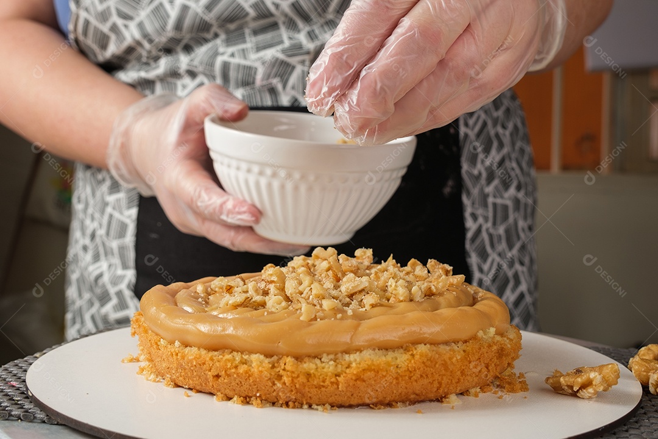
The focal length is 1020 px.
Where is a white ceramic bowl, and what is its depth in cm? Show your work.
Pixel: (305, 174)
Edge pixels: (208, 148), (392, 193)
Size in pixels = sqrt((392 - 208)^2 + (193 - 148)^2) = 189 px
Real size ≈ 12.3 cm
Depth = focal length * real size / size in pixels = 1020 * 12.3 / 189 = 66.4 cm
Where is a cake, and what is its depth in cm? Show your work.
Pixel: (329, 334)
Edge pixels: (134, 334), (518, 331)
Size in pixels = sqrt((518 - 134)^2 + (334 - 331)^2) = 384 px
Real size ≈ 20.1 cm
Depth = focal length * real size / size in pixels = 1020 * 20.1 / 384 = 53.4 cm
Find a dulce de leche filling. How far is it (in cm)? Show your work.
Pixel: (324, 308)
Edge pixels: (142, 311), (503, 303)
Size in pixels = sqrt((503 - 142)^2 + (311 - 303)^2) = 361 px
Real size ≈ 19.5 cm
Depth = focal length * real size / size in pixels = 1020 * 19.5 / 361 = 55.1 cm
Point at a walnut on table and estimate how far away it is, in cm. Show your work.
Pixel: (585, 380)
Edge pixels: (547, 383), (618, 375)
Size in pixels = sqrt((618 - 547)^2 + (383 - 375)^2) = 71 px
Real size ≈ 3.8 cm
Depth = focal length * real size / size in pixels = 1020 * 3.8 / 71 = 54.6 cm
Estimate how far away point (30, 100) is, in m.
0.837
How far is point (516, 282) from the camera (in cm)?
86.8
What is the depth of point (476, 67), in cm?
59.4
